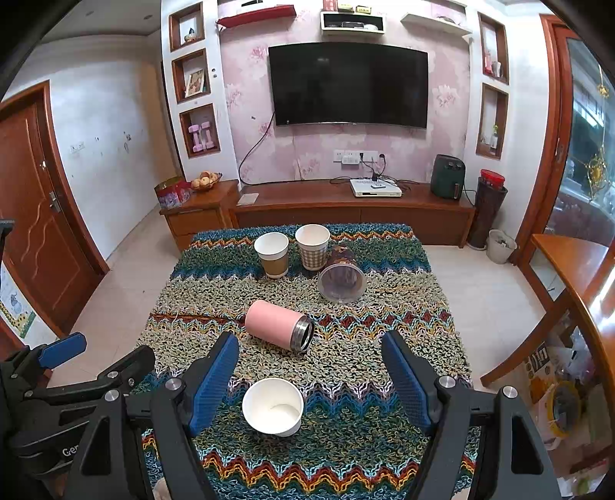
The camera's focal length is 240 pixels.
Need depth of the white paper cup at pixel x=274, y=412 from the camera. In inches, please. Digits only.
11.8

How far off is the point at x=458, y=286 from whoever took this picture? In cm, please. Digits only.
132.7

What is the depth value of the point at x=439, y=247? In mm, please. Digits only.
1617

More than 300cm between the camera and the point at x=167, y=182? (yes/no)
no

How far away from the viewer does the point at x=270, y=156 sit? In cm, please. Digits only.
161.8

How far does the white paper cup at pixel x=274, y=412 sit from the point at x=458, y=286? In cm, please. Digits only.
144.2

